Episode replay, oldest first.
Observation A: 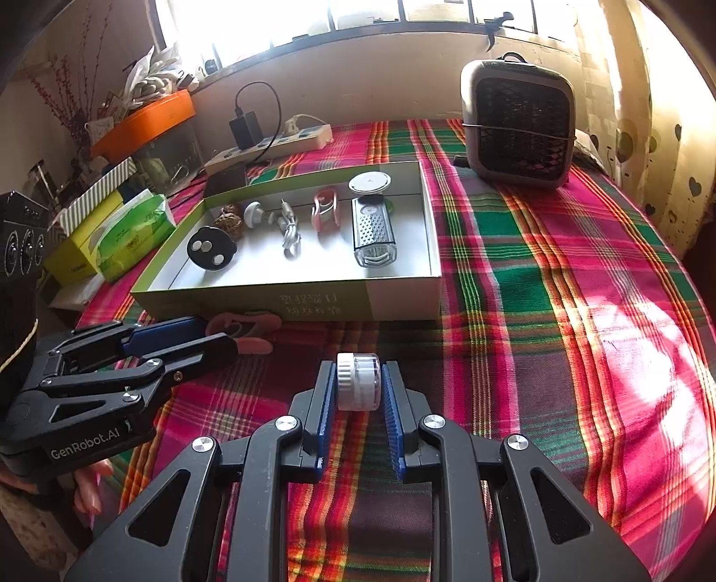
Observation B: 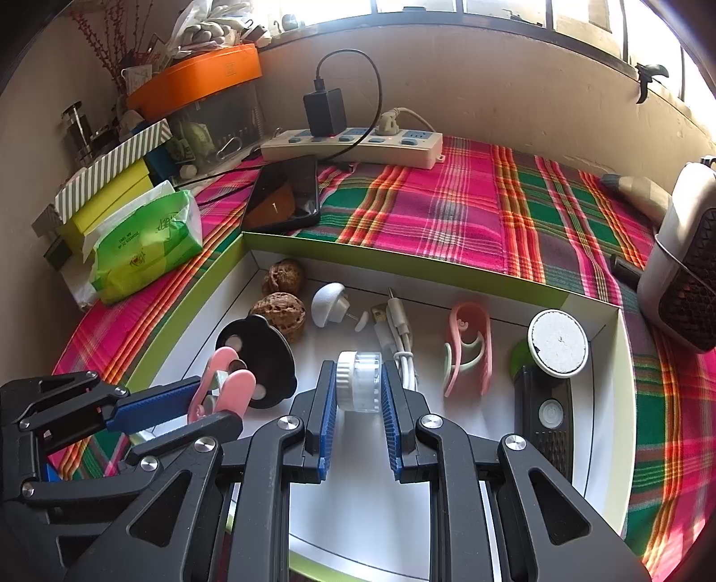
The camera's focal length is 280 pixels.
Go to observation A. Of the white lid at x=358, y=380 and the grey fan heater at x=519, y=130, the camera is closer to the white lid.
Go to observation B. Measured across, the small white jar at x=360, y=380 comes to 17 millimeters.
